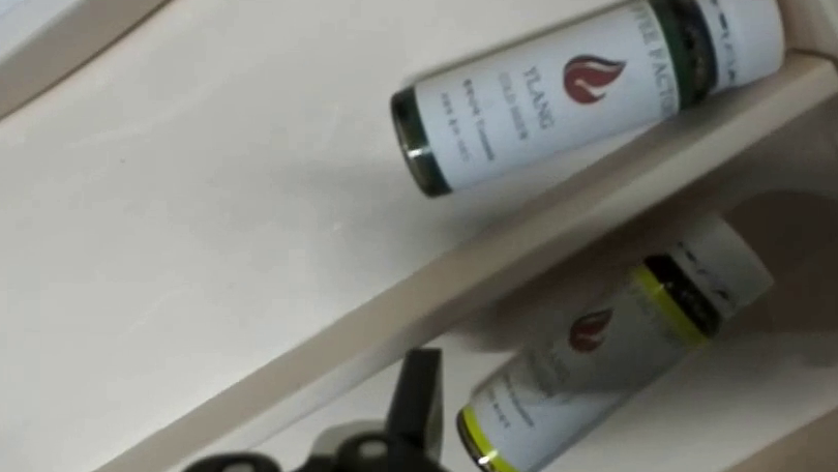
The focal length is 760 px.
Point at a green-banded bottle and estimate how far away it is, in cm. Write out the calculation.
Location: (556, 89)
Edge pixels: (402, 152), (778, 11)
Apparent span = sqrt((778 - 402)**2 + (152 - 11)**2) = 402 px
True span ~ 7.7 cm
Depth = focal length * true span / apparent span = 760 * 7.7 / 402 = 14.6 cm
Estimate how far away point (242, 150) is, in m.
0.172
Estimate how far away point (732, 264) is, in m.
0.161
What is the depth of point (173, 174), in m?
0.173
